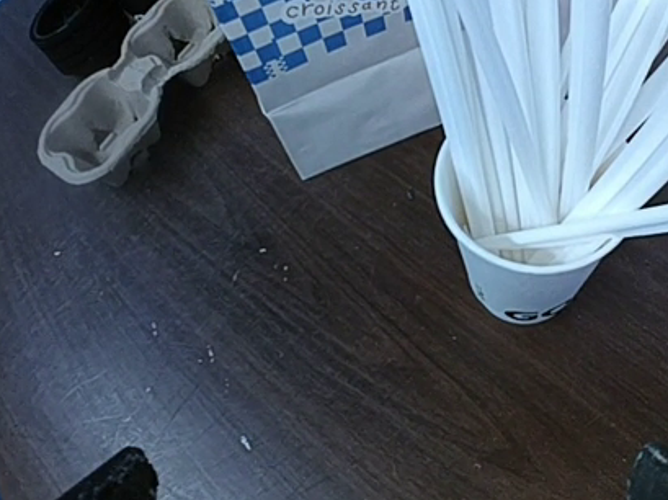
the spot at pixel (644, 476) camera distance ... 0.087 metres
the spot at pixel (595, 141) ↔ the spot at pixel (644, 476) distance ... 0.125 metres
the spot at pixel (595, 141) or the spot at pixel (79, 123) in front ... the spot at pixel (595, 141)
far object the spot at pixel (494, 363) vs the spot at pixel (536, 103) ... the spot at pixel (494, 363)
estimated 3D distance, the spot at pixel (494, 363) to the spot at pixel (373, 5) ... 0.203 metres
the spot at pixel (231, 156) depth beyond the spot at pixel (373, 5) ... 0.142 metres
